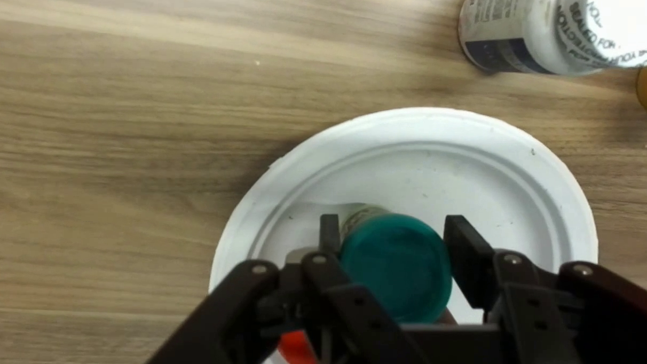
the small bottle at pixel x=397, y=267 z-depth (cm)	16.4
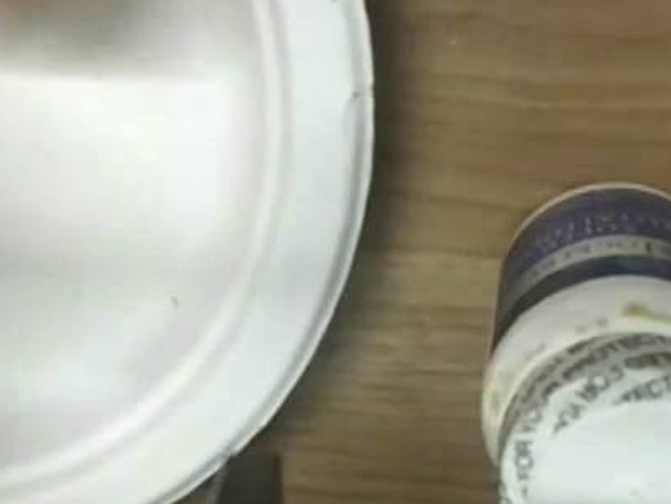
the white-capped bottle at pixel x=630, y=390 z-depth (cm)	16.4
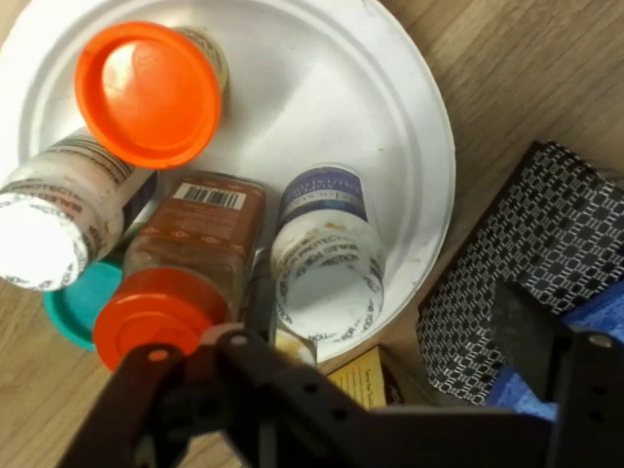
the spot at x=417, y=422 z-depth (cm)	9.4
